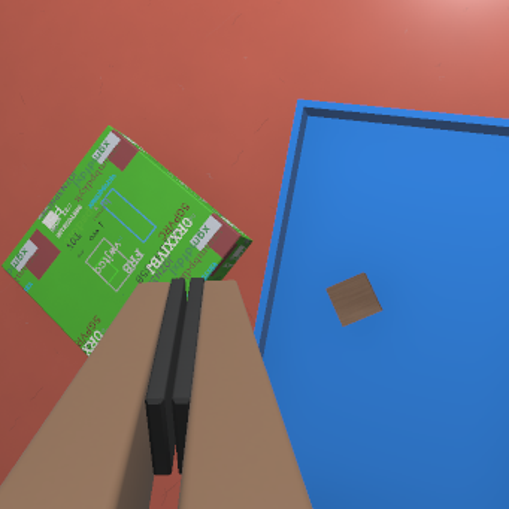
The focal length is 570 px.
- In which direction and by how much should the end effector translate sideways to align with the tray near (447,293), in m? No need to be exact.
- 0.15 metres right
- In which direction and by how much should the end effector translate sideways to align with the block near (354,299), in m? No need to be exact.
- 0.09 metres right
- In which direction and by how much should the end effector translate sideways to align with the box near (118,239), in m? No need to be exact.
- 0.08 metres left
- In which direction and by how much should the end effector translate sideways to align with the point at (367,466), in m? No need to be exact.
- 0.10 metres right
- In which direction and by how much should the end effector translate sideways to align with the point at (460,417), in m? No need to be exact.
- 0.16 metres right
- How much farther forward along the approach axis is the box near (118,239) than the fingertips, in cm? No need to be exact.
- 30 centimetres
